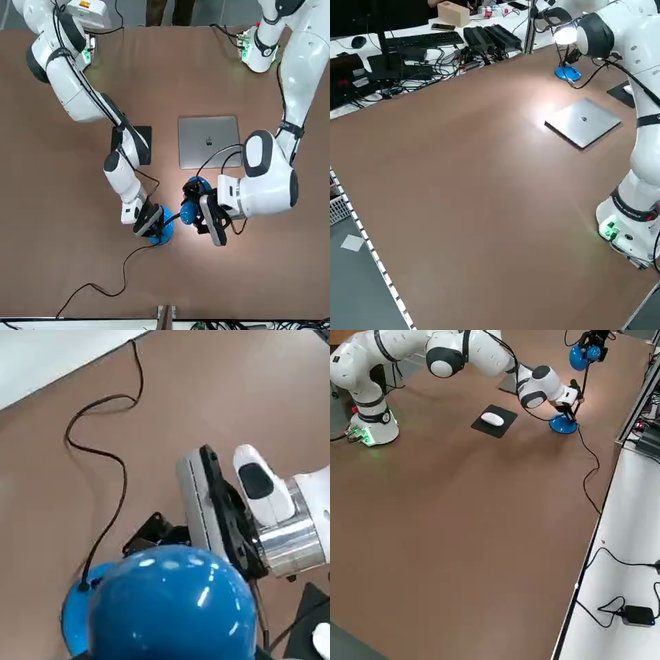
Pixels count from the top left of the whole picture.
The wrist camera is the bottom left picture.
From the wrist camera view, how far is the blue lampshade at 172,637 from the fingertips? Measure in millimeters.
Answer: Roughly 53 mm
